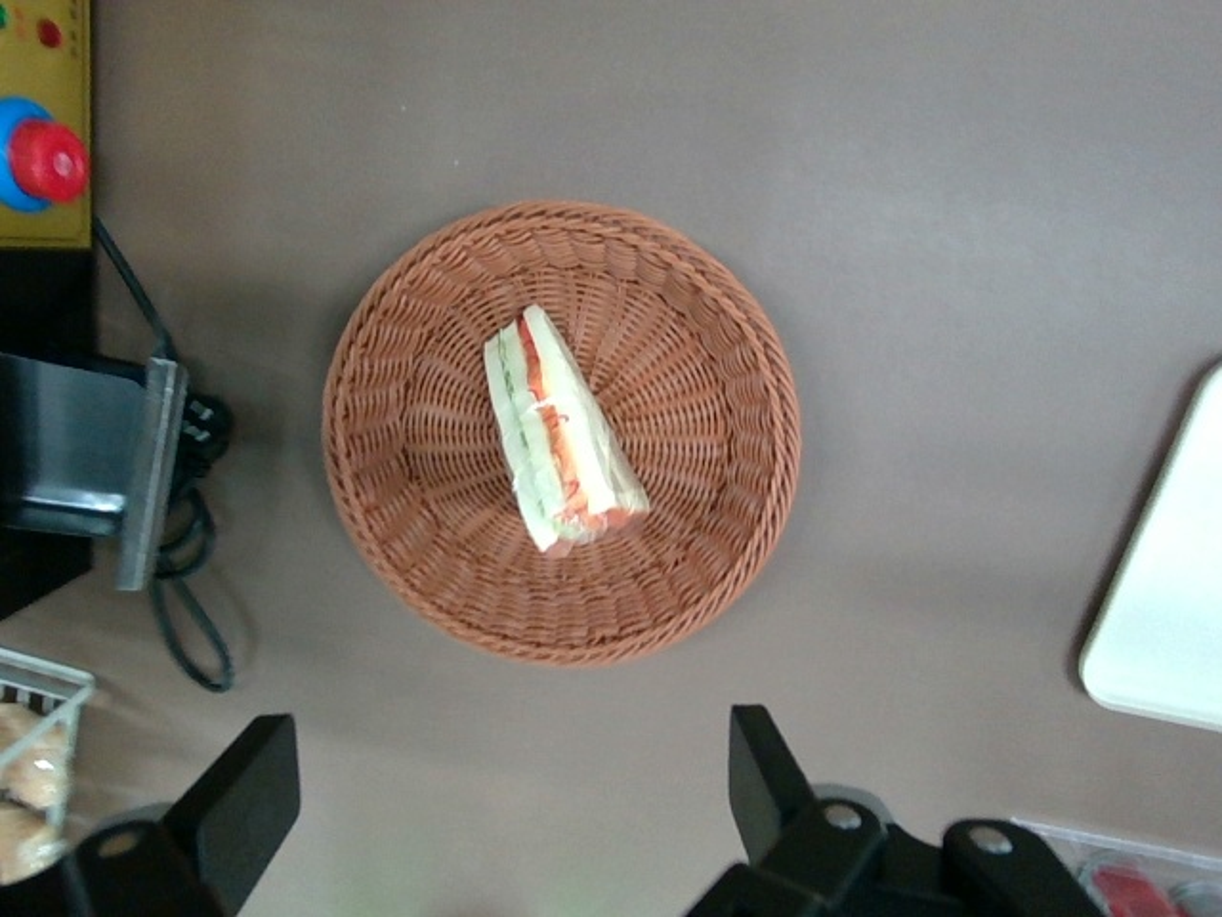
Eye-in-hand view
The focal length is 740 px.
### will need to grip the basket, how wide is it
29.0 cm.

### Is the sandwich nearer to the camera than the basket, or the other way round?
The sandwich.

